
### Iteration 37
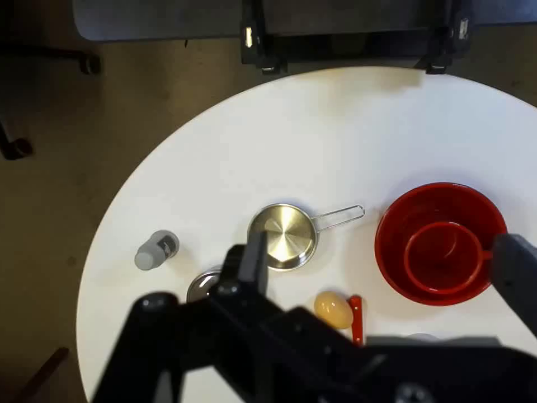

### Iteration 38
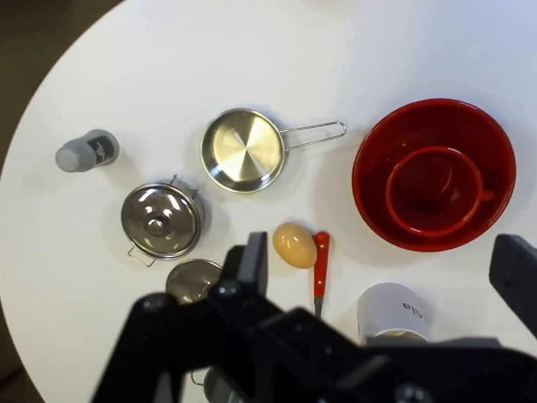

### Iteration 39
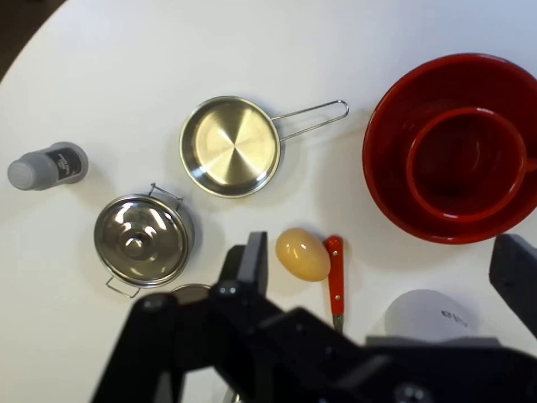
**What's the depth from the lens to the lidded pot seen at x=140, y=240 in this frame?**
42.7 cm.

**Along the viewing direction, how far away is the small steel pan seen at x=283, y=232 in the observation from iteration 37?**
59.1 cm.

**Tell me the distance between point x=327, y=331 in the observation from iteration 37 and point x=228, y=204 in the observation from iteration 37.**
52.6 cm.

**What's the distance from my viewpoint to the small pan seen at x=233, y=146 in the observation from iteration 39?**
41.7 cm.

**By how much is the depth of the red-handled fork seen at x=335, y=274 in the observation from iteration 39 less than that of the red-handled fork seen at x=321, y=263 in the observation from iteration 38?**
8.2 cm.

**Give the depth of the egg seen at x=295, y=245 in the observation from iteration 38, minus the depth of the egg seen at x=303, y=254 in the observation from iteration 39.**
8.0 cm.

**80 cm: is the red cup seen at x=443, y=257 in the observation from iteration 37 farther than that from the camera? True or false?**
False.

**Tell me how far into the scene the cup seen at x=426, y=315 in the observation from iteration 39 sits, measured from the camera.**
38.2 cm.

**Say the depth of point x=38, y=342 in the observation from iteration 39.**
53.0 cm.

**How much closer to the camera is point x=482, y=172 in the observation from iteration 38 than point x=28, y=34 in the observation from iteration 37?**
109.4 cm.

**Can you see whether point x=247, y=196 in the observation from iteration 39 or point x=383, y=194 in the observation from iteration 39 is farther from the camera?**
Point x=247, y=196 in the observation from iteration 39.

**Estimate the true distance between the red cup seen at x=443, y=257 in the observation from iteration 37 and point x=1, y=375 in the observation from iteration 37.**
206.5 cm.

